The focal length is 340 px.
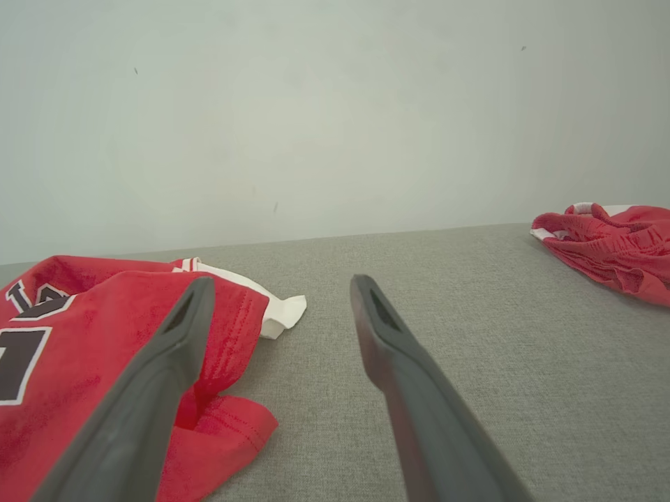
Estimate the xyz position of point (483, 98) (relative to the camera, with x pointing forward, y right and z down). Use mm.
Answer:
(544, 218, -226)

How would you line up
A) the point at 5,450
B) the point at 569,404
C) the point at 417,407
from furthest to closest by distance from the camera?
the point at 569,404 > the point at 5,450 > the point at 417,407

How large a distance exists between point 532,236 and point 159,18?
595 millimetres

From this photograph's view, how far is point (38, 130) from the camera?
547 millimetres

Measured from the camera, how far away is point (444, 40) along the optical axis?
1.690ft

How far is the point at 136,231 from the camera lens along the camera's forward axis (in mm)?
621

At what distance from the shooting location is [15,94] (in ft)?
1.723

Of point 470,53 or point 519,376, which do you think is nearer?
point 519,376

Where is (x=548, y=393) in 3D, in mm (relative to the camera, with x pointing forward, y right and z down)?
(214, 131, 88)

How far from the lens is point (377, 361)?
8.5 centimetres

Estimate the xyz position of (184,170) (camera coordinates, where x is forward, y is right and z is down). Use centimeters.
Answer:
(57.7, -26.2, -14.2)

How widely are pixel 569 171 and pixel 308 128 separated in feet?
1.377

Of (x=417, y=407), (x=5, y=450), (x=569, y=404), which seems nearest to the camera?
(x=417, y=407)

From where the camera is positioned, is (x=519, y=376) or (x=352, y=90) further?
(x=352, y=90)

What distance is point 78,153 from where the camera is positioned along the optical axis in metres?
0.564

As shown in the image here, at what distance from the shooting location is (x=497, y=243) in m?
0.404

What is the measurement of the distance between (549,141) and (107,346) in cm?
64.3

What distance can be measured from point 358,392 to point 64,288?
21.5 cm

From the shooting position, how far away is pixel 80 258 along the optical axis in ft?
0.731

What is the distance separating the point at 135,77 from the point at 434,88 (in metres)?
0.465

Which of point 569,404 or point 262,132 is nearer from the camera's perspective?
point 569,404

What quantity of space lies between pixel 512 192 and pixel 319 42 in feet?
1.264

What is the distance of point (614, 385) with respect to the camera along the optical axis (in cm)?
21.8
